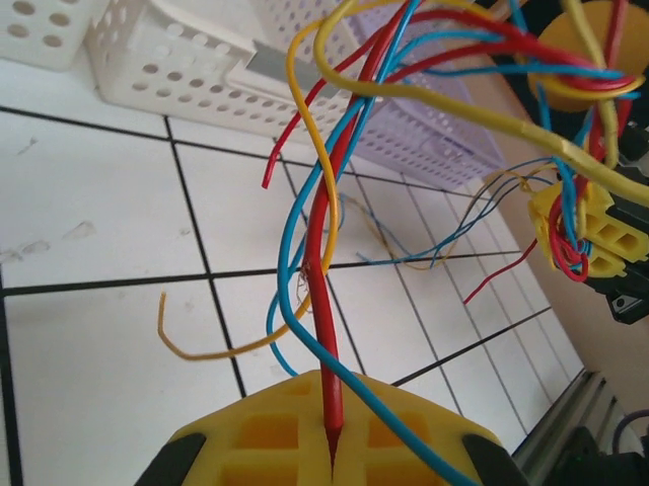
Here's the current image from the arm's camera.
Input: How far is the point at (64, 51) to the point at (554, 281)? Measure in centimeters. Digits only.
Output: 74.4
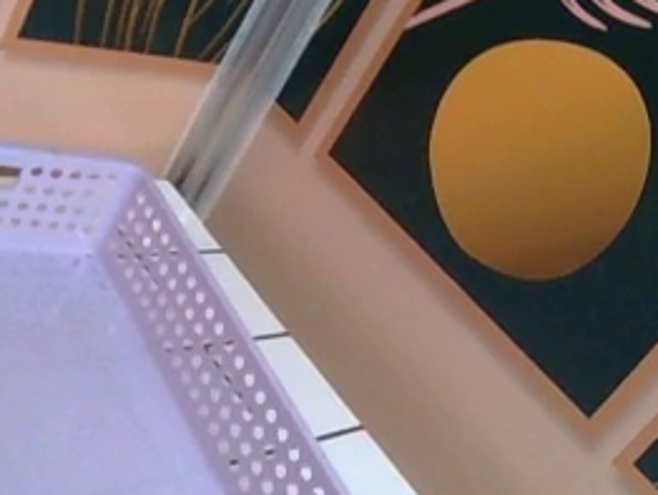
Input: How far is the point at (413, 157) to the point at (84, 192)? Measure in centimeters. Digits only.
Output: 26.3
